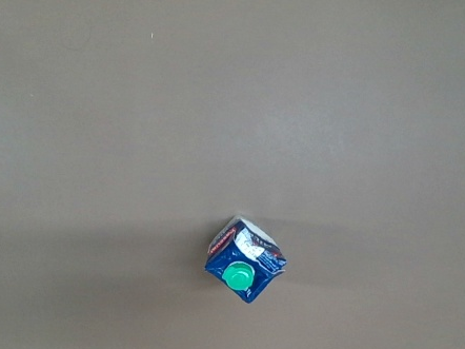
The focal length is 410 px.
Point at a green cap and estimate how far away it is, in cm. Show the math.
Position in the image: (238, 274)
Edge pixels: (225, 269), (252, 282)
Size in the image = √((252 − 225)² + (282 − 269)²) = 30 px
Real size ≈ 3.2 cm
Depth = focal length × real size / size in the image = 410 × 3.2 / 30 = 43.7 cm
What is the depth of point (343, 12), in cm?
60.8
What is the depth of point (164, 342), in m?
0.661
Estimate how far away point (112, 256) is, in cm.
64.3
